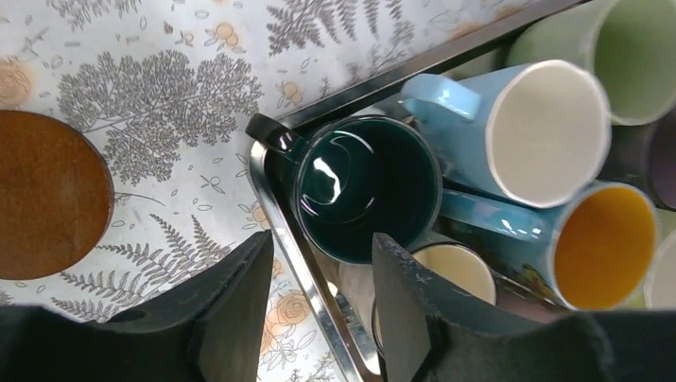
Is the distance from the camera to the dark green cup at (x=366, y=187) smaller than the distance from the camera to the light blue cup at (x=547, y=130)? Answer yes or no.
no
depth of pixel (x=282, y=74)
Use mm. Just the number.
295
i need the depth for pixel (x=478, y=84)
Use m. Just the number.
0.242
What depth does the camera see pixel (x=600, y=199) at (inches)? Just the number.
10.1
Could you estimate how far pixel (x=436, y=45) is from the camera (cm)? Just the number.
32.4
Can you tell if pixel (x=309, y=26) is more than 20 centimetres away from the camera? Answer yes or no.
yes
